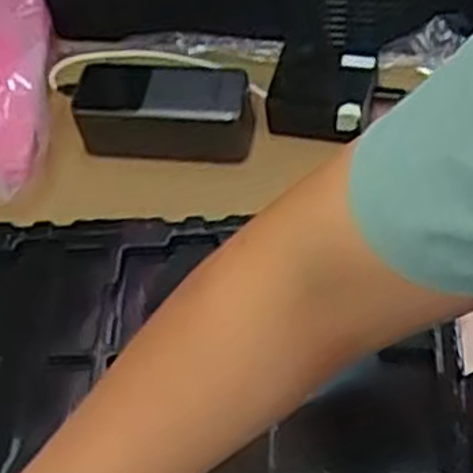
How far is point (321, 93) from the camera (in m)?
0.66
